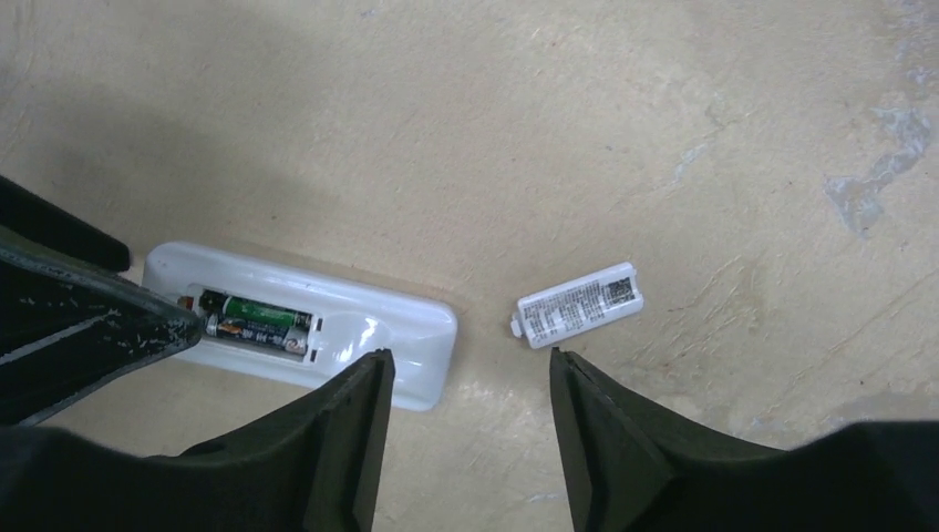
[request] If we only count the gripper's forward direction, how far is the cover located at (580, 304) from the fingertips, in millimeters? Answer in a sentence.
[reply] The fingertips would draw level with the cover located at (580, 304) after a forward move of 55 millimeters.
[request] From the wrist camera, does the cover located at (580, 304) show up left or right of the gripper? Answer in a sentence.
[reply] Relative to the gripper, the cover located at (580, 304) is on the right.
